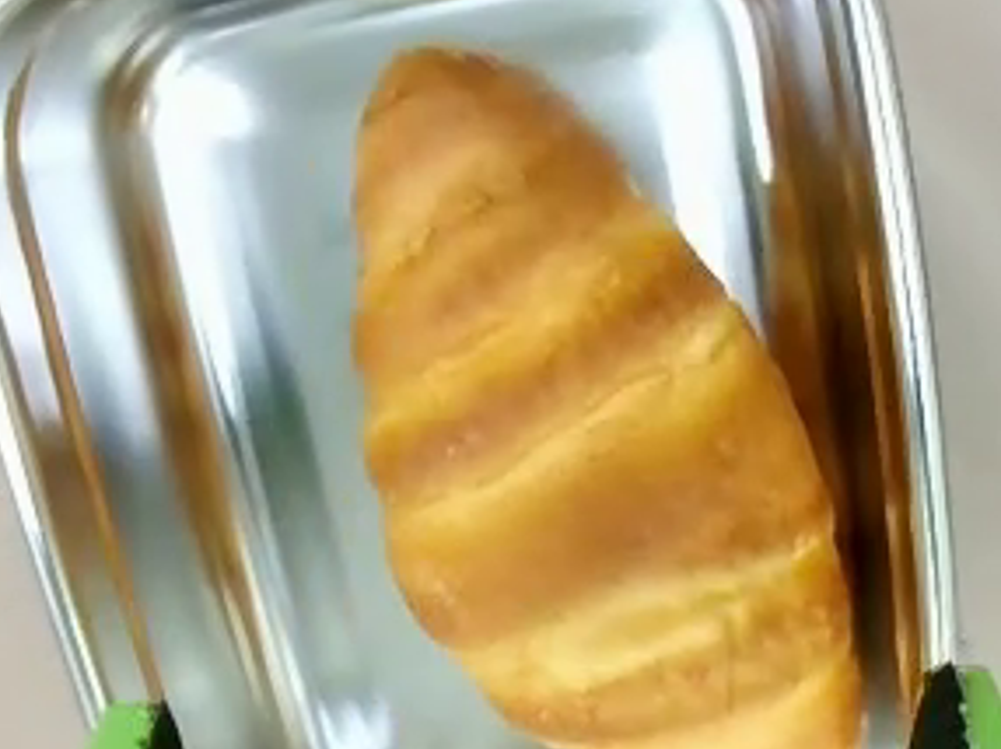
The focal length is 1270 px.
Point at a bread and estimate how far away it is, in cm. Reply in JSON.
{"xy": [586, 453], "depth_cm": 17.4}
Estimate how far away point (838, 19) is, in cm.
14.6
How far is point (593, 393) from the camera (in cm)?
17.4
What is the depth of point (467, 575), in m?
0.182
